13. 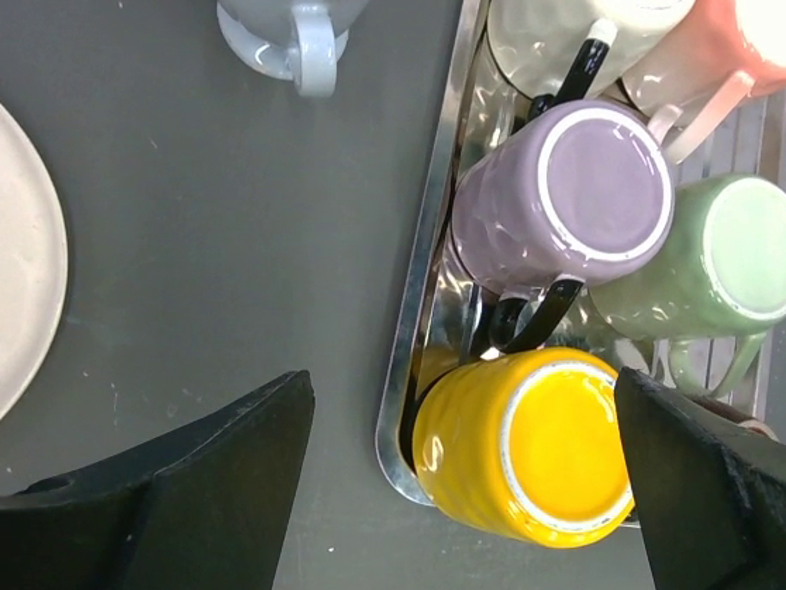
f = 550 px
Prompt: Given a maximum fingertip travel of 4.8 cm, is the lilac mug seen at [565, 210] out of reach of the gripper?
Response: yep

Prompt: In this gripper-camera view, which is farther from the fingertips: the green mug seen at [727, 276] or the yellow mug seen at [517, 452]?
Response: the green mug

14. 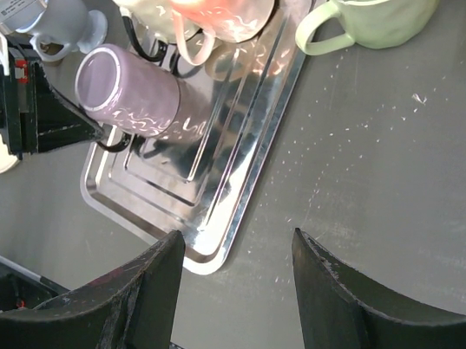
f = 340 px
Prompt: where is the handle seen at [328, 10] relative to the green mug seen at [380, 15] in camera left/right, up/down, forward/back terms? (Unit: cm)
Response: left by 3.6 cm; up by 0.9 cm; forward by 1.2 cm

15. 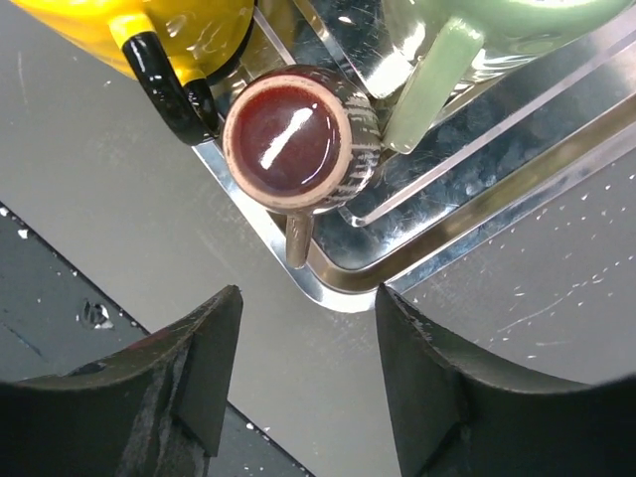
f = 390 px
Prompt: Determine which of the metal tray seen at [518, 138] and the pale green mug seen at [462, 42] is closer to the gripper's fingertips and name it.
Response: the pale green mug

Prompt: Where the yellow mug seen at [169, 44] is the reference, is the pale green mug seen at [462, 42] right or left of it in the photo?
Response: right

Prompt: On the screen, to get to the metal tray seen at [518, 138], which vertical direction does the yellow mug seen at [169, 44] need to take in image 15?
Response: down

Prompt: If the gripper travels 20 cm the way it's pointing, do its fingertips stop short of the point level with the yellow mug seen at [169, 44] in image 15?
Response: nope

